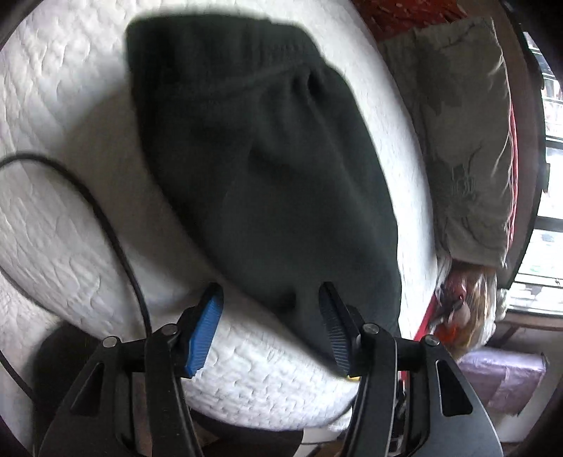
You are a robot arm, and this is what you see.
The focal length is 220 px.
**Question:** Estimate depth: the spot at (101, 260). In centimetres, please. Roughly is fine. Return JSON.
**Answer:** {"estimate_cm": 8}

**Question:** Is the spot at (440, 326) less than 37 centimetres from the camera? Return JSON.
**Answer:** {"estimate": false}

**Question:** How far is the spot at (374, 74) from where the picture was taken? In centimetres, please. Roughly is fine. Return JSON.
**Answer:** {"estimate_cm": 21}

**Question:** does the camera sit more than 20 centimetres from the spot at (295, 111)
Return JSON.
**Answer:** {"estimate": false}

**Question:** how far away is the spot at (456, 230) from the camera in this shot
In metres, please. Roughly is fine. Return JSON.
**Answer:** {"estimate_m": 0.42}

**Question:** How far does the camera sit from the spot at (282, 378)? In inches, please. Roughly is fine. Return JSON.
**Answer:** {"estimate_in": 7}

